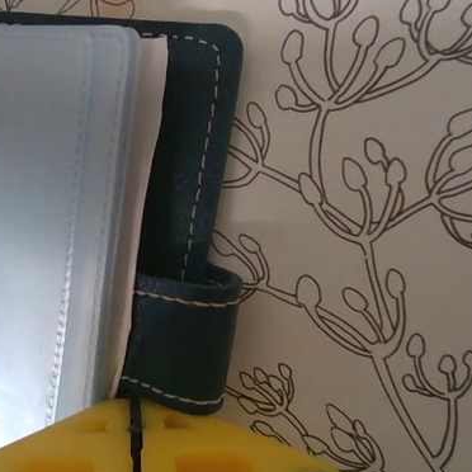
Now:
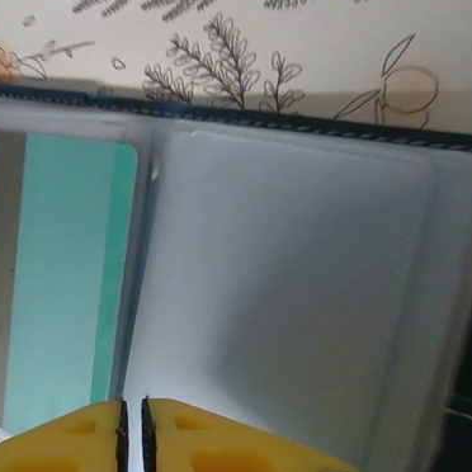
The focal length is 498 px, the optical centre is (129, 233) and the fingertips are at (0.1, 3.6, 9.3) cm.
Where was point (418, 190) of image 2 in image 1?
[83, 68]
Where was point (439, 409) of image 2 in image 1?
[128, 292]
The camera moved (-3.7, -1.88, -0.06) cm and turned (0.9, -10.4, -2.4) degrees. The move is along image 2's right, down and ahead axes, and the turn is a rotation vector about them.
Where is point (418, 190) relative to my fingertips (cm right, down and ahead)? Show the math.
In image 1: (83, 68)
Lens distortion: small
With the camera's turn undone = (83, 68) rotated by (-0.9, 10.4, 2.4) degrees = (180, 77)
Parallax in x = 180 - 418 = -238 px
Pixels from centre = 180 - 129 = 51 px
Depth = (focal length · move right - pixels from centre · move ahead) / parallax = (498 · (-3.7) - 51 · (-0.06)) / (-238) = (-1842.6 - (-3.06)) / (-238) = -1839.54 / (-238) = 7.7 cm
Right of the camera = (x - centre x) · depth / focal length = (418 - 129) · 7.7 / 498 = 4.5 cm
Down from the camera = (y - centre y) · depth / focal length = (190 - 233) · 7.7 / 498 = -0.7 cm
From the fingertips = (right, down, depth) - fingertips = (4.5, -0.7, 7.7) - (0.1, 3.6, 9.3) = (4.4, -4.3, -1.6) cm
Between the fingers? no
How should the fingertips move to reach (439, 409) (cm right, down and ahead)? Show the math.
In image 1: (128, 292)
Lens distortion: small
With the camera's turn undone = (128, 292) rotated by (-0.9, 10.4, 2.4) degrees = (217, 303)
Parallax in x = 217 - 439 = -222 px
Pixels from centre = 217 - 129 = 88 px
Depth = (focal length · move right - pixels from centre · move ahead) / parallax = (498 · (-3.7) - 88 · (-0.06)) / (-222) = (-1842.6 - (-5.28)) / (-222) = -1837.32 / (-222) = 8.3 cm
Right of the camera = (x - centre x) · depth / focal length = (439 - 129) · 8.3 / 498 = 5.2 cm
Down from the camera = (y - centre y) · depth / focal length = (409 - 233) · 8.3 / 498 = 2.9 cm
From the fingertips = (right, down, depth) - fingertips = (5.2, 2.9, 8.3) - (0.1, 3.6, 9.3) = (5.1, -0.7, -1.0) cm
Between the fingers? no
